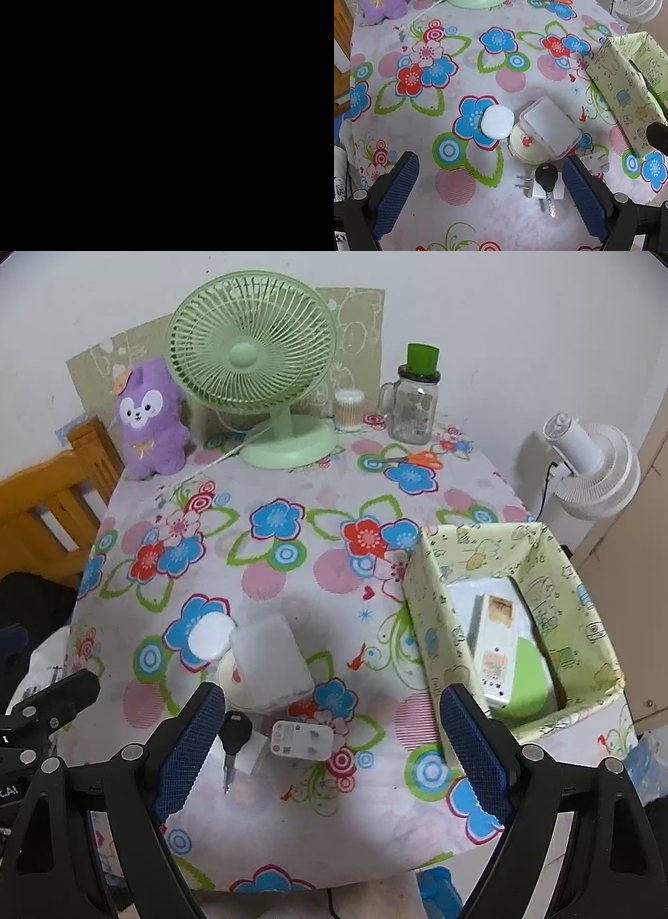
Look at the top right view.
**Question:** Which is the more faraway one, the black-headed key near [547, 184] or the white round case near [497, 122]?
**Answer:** the white round case

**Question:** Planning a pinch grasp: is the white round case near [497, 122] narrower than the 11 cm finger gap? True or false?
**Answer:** true

